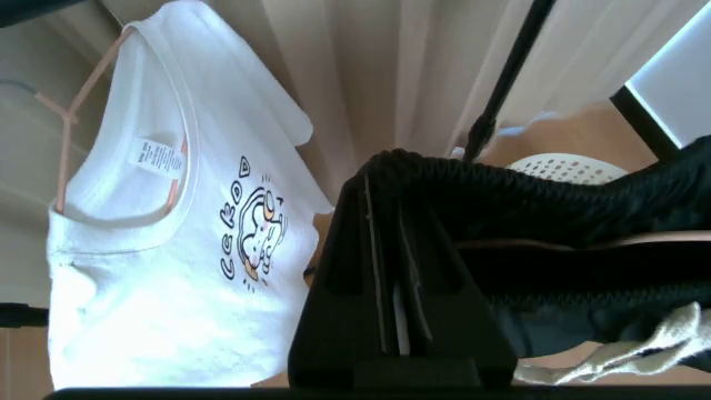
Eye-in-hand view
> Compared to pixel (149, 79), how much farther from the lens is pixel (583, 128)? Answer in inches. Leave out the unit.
41.2
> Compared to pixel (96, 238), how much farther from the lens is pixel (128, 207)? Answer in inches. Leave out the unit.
1.9
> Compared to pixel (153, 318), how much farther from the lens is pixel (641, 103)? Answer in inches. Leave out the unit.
39.8
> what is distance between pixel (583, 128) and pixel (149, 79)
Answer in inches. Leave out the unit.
59.7
